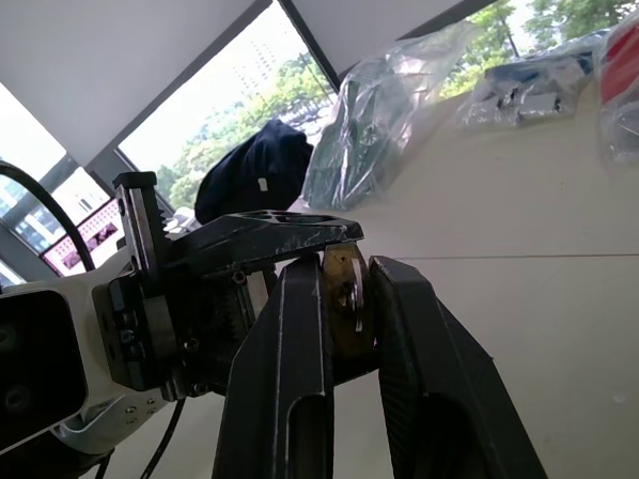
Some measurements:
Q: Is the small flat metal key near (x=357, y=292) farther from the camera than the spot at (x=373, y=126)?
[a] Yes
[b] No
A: b
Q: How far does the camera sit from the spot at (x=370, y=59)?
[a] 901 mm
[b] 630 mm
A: b
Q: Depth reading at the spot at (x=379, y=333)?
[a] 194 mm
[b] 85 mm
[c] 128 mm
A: b
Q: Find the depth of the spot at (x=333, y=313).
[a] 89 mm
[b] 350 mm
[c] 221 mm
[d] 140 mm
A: a
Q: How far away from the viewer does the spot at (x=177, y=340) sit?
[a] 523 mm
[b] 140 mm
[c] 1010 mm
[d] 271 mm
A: b
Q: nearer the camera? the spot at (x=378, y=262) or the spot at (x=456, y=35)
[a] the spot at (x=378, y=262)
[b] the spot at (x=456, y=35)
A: a
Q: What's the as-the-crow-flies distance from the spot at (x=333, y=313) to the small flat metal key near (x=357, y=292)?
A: 7 mm
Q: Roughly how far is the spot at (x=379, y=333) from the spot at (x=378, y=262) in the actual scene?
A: 16 mm
